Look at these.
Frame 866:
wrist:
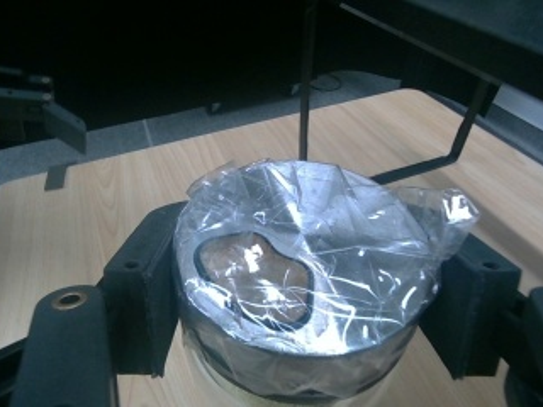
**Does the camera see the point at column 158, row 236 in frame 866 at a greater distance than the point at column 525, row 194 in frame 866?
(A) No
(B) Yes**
(A) No

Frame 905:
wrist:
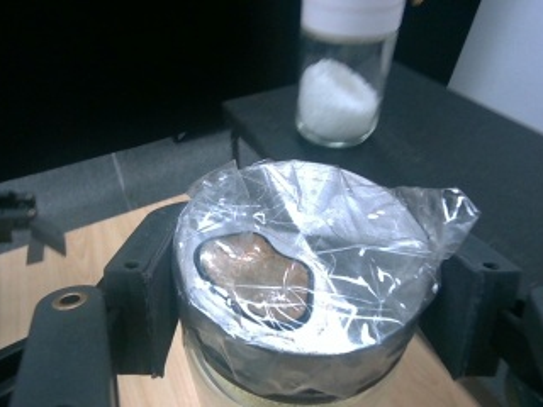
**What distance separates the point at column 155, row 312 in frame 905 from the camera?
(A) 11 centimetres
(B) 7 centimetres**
(B) 7 centimetres

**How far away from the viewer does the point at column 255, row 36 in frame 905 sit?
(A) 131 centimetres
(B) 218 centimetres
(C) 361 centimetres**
(A) 131 centimetres

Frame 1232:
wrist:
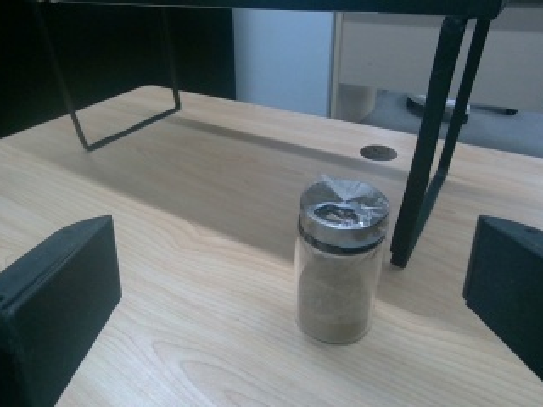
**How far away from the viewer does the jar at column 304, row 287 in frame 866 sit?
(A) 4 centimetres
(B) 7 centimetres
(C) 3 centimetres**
(B) 7 centimetres

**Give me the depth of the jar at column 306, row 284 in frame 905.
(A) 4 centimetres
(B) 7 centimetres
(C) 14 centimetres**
(B) 7 centimetres

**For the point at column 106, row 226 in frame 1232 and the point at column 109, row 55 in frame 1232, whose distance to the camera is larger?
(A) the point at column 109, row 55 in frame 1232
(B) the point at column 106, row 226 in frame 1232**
(A) the point at column 109, row 55 in frame 1232

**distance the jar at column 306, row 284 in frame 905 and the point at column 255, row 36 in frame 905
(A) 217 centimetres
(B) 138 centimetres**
(B) 138 centimetres

